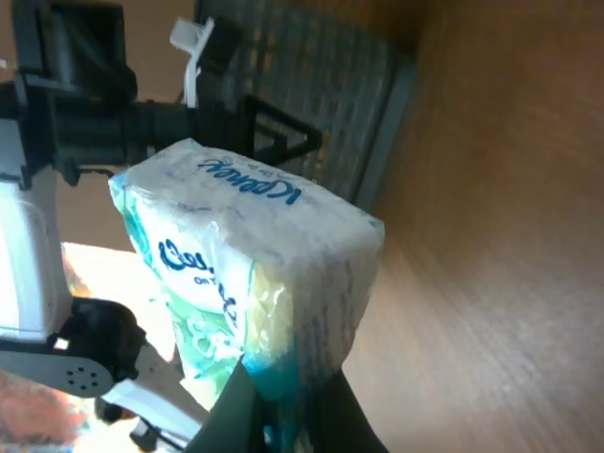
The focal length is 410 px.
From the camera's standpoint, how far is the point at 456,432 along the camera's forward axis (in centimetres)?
33.1

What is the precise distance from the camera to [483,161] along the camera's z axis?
35.4 centimetres

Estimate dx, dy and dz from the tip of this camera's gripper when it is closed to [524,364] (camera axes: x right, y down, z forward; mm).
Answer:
(150, 56, 178)

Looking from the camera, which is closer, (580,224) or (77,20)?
(580,224)

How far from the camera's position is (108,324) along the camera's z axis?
432 mm

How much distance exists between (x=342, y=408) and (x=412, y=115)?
1.673ft

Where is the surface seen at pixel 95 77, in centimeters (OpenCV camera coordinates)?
(-15.1, -10.9, 29.0)

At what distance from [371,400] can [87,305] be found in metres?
0.35

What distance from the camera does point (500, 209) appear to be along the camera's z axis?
1.059 feet

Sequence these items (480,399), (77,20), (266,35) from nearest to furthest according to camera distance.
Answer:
(77,20)
(480,399)
(266,35)

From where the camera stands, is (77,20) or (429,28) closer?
(77,20)

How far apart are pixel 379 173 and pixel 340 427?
0.56 m

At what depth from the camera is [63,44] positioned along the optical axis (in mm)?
276

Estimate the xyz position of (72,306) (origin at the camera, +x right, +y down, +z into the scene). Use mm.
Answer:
(-251, 87, 435)

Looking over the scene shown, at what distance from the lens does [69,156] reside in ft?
1.04

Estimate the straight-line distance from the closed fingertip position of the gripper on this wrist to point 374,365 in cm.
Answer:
45.7

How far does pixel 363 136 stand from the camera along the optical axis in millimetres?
571

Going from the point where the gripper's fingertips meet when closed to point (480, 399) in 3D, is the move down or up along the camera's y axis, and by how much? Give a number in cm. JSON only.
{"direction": "down", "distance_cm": 9.5}

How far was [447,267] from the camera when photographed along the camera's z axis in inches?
15.21

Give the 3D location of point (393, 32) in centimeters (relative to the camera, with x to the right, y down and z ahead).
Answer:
(14.4, -30.9, 65.0)

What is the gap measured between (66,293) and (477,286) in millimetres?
394

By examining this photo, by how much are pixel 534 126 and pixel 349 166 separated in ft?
1.01

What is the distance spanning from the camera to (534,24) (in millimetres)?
318

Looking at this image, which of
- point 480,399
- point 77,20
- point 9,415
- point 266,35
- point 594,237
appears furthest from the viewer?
point 9,415

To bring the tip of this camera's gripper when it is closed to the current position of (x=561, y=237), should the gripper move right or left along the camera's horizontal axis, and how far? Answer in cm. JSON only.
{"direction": "right", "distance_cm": 16.6}

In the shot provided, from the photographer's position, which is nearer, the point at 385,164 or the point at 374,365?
the point at 374,365

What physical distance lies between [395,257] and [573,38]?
289mm
